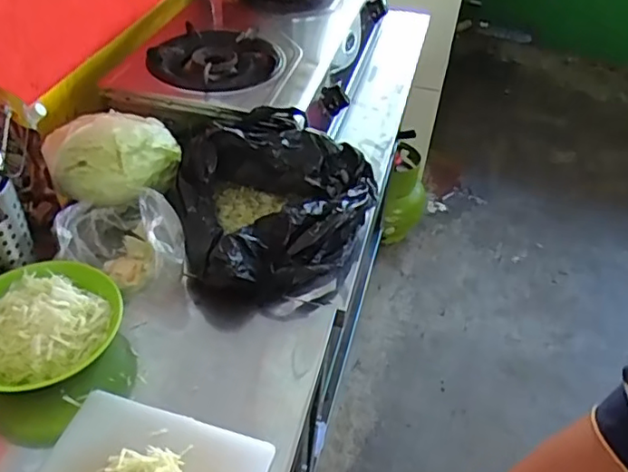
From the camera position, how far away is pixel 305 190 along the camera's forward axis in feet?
2.688

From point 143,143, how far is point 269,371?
0.351 m

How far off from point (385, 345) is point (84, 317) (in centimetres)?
112.4

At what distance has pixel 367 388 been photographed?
5.044 feet

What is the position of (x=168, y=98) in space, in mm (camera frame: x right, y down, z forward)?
(-219, -206, 892)

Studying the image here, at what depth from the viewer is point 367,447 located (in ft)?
4.741

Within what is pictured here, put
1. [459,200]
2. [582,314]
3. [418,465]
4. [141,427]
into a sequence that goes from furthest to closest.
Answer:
[459,200] → [582,314] → [418,465] → [141,427]

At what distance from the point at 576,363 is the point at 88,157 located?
1.381 m

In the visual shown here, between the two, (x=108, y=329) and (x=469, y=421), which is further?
(x=469, y=421)

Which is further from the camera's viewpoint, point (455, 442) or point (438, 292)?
point (438, 292)

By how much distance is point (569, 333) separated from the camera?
1673 millimetres

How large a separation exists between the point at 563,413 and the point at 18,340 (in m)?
1.362

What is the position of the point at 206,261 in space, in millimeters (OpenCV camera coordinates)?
(-129, 31, 712)

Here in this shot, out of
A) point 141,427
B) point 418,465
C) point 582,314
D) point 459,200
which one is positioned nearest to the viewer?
point 141,427

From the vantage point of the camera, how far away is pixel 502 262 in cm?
187.5

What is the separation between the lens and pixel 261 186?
2.735ft

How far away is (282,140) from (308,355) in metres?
0.290

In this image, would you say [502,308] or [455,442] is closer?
[455,442]

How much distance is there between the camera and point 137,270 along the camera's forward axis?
0.735 metres

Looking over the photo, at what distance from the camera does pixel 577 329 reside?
168.4 cm

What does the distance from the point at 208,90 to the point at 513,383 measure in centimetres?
114.2

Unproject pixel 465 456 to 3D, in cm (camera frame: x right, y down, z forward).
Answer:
(37.2, 54.1, 146.5)

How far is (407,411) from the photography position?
4.971 ft
